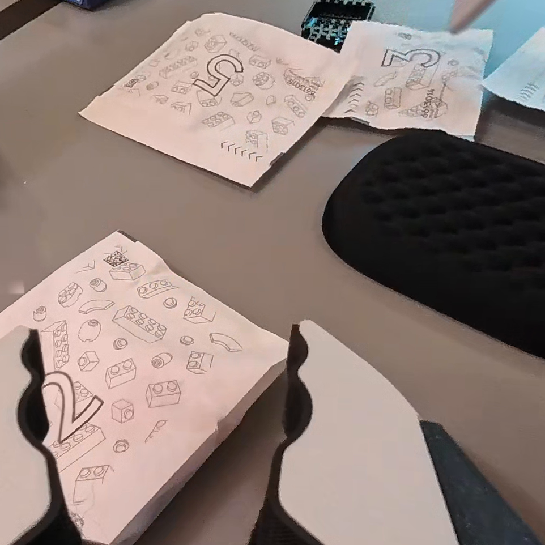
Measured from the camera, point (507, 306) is 10.4 in away.
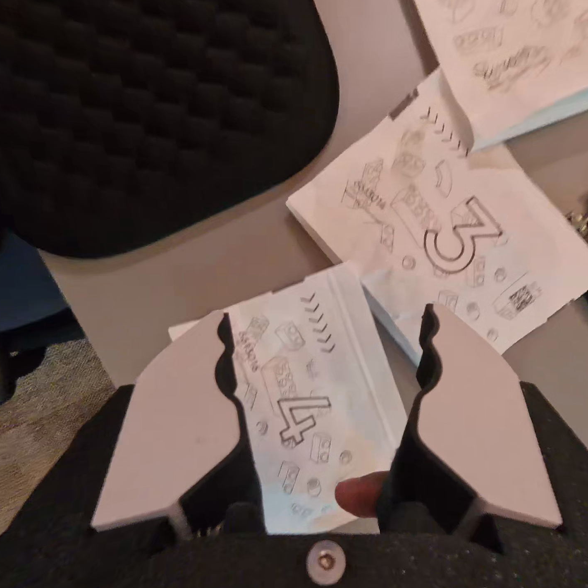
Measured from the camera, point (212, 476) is 2.5 in away.
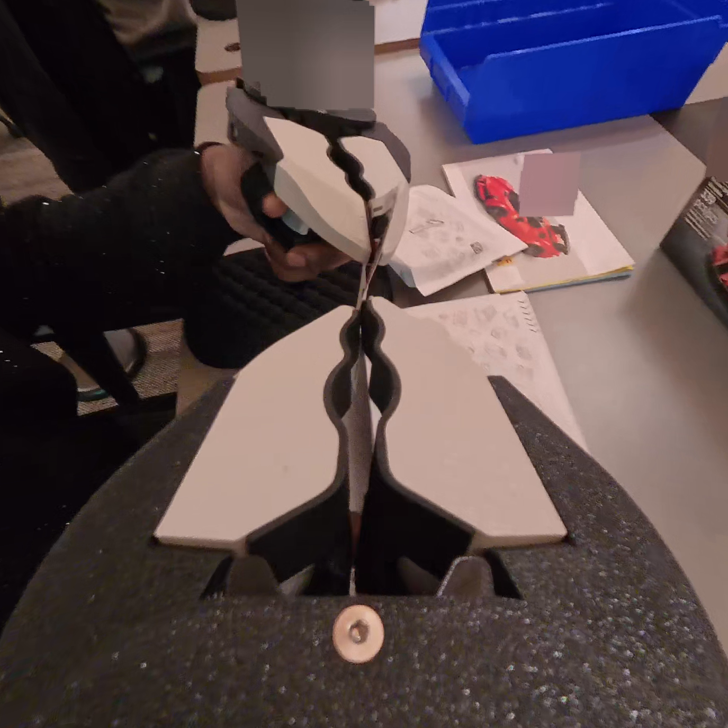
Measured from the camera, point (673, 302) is 14.1 in away.
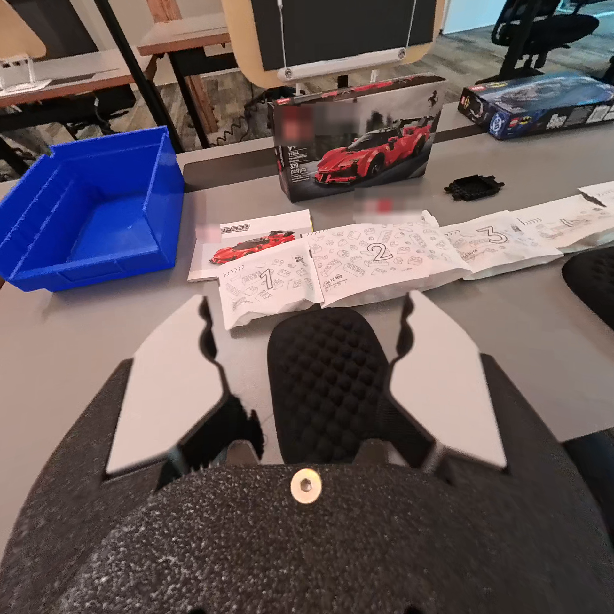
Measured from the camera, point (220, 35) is 48.3 in away.
